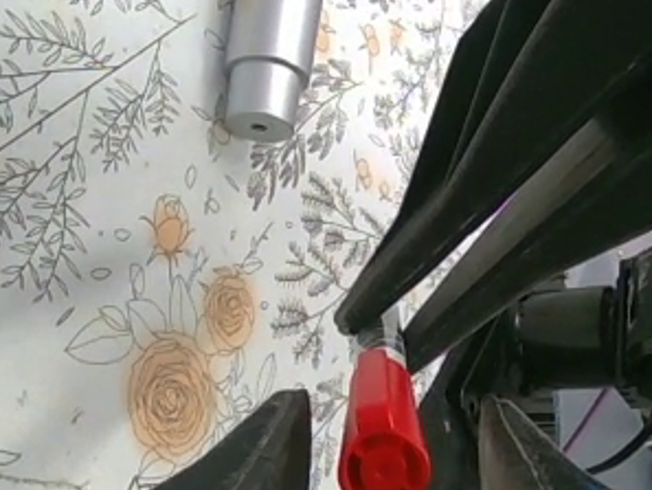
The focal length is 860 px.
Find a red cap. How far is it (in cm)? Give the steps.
Position in the image: (387, 466)
Opposite edges: (345, 429), (421, 436)
Size in the image = sqrt((421 - 345)^2 + (436 - 429)^2) = 76 px
Real size ≈ 1.1 cm
Distance from the camera = focal length * real size / size in the image = 860 * 1.1 / 76 = 12.4 cm
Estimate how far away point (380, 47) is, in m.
0.423
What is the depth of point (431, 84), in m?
0.472
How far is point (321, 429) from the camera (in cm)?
35.0
